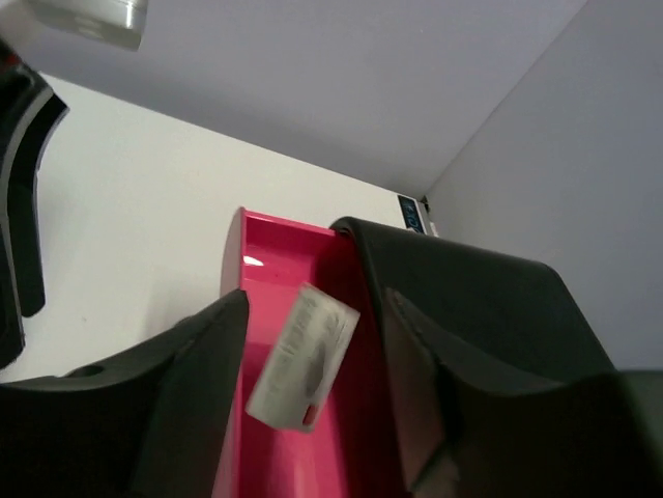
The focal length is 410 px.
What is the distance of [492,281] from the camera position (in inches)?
10.84

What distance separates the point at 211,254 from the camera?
1.364 feet

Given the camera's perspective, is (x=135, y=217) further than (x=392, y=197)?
No

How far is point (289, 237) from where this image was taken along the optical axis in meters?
0.26

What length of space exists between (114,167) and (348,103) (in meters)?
0.33

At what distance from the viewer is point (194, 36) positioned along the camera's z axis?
501 mm

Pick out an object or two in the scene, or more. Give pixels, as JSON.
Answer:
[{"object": "white eraser", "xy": [303, 358]}]

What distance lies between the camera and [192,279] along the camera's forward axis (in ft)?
1.27

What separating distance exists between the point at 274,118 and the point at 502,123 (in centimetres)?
33.5

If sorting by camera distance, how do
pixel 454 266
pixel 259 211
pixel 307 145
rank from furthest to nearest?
pixel 307 145
pixel 259 211
pixel 454 266

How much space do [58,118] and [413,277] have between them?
0.706 feet

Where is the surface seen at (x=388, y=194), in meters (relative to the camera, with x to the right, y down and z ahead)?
(0.091, -0.096, 0.647)

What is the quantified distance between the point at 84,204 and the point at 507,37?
545 mm

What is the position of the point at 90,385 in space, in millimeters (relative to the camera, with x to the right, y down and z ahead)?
(-38, 20, 63)

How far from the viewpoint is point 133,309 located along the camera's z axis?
34.2 centimetres

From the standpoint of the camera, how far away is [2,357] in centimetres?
17.1

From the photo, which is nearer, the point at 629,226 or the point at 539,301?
the point at 539,301

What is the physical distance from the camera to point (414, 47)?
0.53 metres
